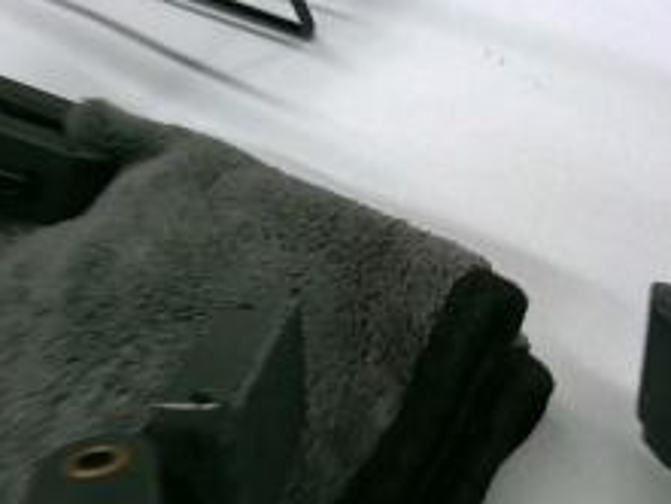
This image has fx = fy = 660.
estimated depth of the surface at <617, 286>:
5 inches
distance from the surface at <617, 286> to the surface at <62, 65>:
8 inches
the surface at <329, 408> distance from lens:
4 inches
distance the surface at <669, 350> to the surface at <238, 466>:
2 inches
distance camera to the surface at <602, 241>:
6 inches
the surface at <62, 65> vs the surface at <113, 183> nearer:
the surface at <113, 183>
